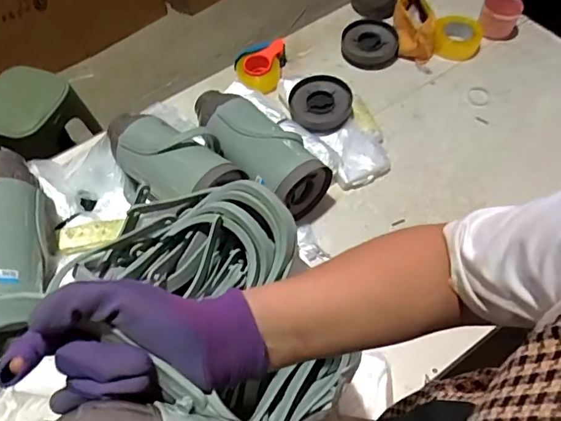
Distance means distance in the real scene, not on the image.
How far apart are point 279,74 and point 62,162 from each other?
639mm

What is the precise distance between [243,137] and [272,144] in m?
0.07

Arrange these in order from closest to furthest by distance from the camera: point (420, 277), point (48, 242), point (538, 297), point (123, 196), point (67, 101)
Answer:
point (538, 297) → point (420, 277) → point (48, 242) → point (123, 196) → point (67, 101)

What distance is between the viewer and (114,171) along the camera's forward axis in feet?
3.76

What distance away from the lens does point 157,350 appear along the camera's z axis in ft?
0.96

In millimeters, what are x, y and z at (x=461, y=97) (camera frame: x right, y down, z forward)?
(477, -299, 1282)

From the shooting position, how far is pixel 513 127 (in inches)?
51.04

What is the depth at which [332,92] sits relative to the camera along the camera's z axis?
1.24 metres

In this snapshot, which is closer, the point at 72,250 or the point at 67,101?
the point at 72,250

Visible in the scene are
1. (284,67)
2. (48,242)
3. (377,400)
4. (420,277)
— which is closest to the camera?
(420,277)

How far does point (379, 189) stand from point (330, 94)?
288 millimetres

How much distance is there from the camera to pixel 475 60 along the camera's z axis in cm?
130.9

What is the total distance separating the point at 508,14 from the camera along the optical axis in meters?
1.25

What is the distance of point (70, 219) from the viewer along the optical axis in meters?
1.09

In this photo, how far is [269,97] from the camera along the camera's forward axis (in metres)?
1.33

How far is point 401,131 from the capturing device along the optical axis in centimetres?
122.8

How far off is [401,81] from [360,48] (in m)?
0.16

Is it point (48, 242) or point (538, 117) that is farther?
point (538, 117)

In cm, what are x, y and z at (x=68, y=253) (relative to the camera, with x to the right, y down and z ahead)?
(-48.2, 9.9, 104.3)

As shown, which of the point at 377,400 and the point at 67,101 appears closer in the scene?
the point at 377,400

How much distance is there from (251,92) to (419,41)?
46.8 cm

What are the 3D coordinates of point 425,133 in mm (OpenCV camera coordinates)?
(374, -199, 1248)

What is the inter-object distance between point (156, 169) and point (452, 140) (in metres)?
0.75
